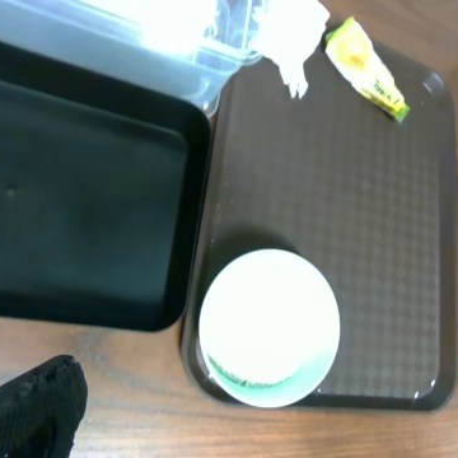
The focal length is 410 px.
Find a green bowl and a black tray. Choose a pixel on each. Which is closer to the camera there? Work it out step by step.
Green bowl: at (271, 327), depth: about 35.7 cm
Black tray: at (17, 191), depth: about 30.5 cm
Comparison: 30.5 < 35.7
Closer: black tray
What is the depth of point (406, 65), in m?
0.511
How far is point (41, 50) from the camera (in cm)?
30.3
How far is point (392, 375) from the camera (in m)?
0.414
